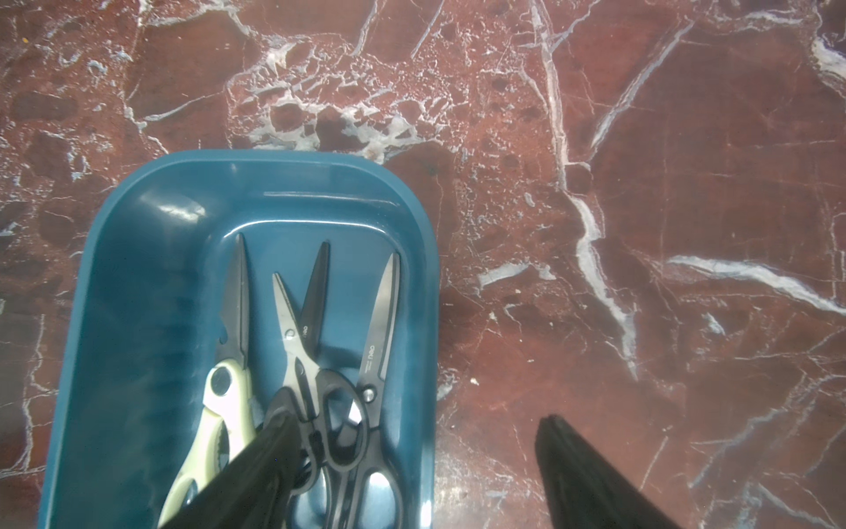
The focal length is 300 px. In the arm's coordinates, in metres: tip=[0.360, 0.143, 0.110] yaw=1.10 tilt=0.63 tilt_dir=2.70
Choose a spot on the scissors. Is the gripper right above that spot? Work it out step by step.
Scissors: pixel (227, 392)
Where the gripper would land: (419, 403)
Gap right in the image ≈ -0.113 m
Gap up in the image ≈ -0.007 m, ignoring height (the point only appears above the landing spot because of the viewpoint)
Image right, in the arm's axes = (cos(yaw), sin(yaw)) = (cos(1.10), sin(1.10)) = (0.454, 0.891)
Image up, in the arm's axes = (-sin(yaw), cos(yaw)) = (-0.891, 0.454)
Move = gap right * image right + gap up * image up = -0.113 * (0.454, 0.891) + (-0.007) * (-0.891, 0.454) = (-0.045, -0.104) m
Target = tip + move = (0.360, 0.143) + (-0.045, -0.104) = (0.315, 0.039) m
Distance to move = sqrt((-0.045)^2 + (-0.104)^2) = 0.113 m
Lined up (within 0.02 m)? 0.113 >= 0.02, so no
